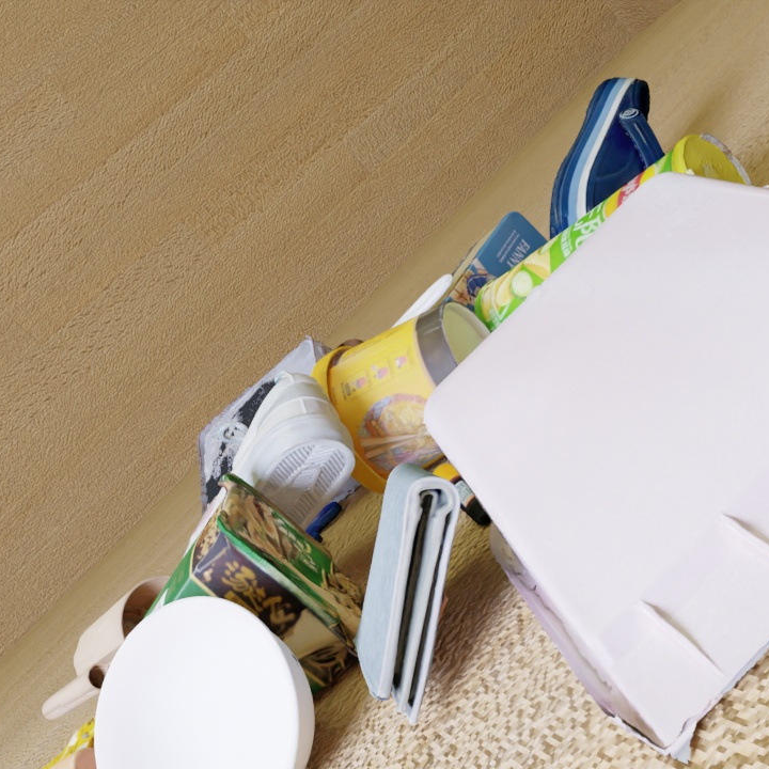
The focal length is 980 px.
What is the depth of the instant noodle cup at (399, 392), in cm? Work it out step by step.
Opposite edges: (330, 401), (489, 331)
Real size ≈ 12.8 cm
Size in pixels = √((489 − 330)² + (401 − 331)²) = 174 px
Distance = focal length × real size / size in pixels = 980 × 12.8 / 174 = 72.1 cm
